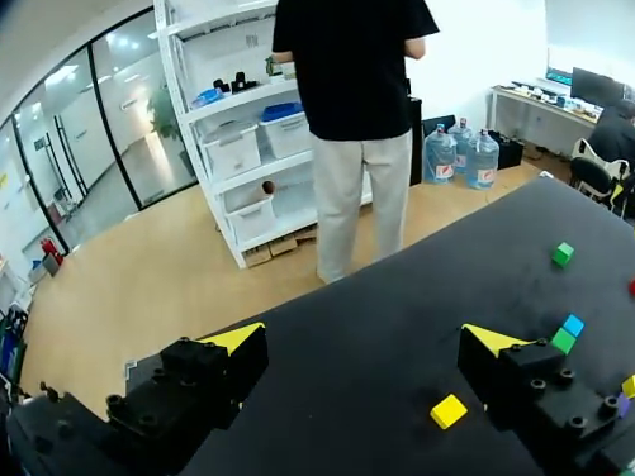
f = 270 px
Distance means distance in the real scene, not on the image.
As the crow flies, pixel (166,338) to pixel (173,209) is 1.62 meters.
Of the pair pixel (260,68) and pixel (527,84), the one farther out is pixel (527,84).
Seen from the camera, pixel (205,280) lies at a depth of 1.58 meters.
distance from pixel (527,84) to pixel (205,280) is roughly 3.44 meters
The camera sees pixel (173,209) at a depth of 2.49 meters.
Measured point to point, pixel (260,68) and pixel (559,291) are 1.78 meters apart.
